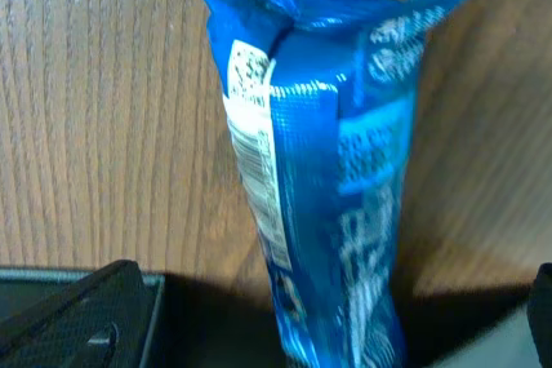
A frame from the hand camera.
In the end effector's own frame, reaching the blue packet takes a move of 2 mm to the left, 53 mm up and 8 mm forward.
